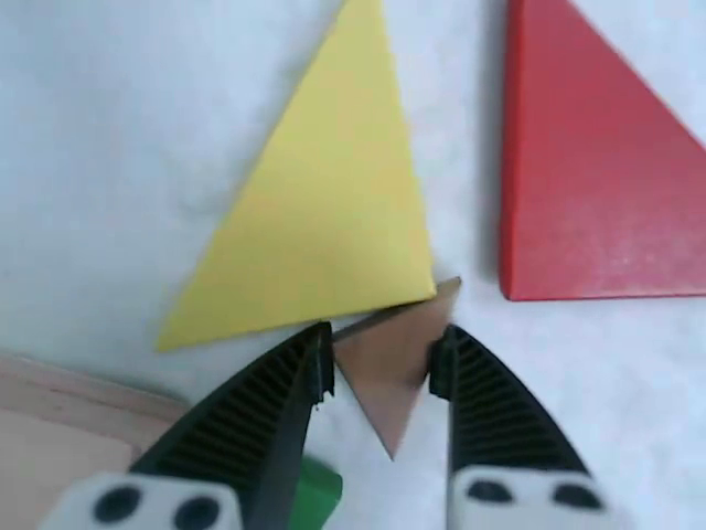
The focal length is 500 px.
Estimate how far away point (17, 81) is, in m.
0.12
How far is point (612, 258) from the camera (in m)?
0.11
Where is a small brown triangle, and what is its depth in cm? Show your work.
Position in the image: (388, 370)
Opposite edges: (338, 332), (426, 368)
Span in pixels = sqrt((426 - 338)^2 + (368 - 332)^2) = 95 px
True span ≈ 2.3 cm
Distance = focal length * true span / span in pixels = 500 * 2.3 / 95 = 12.1 cm
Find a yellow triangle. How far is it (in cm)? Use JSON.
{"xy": [325, 210], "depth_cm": 11.4}
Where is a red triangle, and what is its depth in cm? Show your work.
Position in the image: (589, 177)
Opposite edges: (602, 39), (602, 298)
Span in pixels = 298 - 39 = 259 px
True span ≈ 5.3 cm
Distance = focal length * true span / span in pixels = 500 * 5.3 / 259 = 10.2 cm
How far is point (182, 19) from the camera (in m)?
0.11
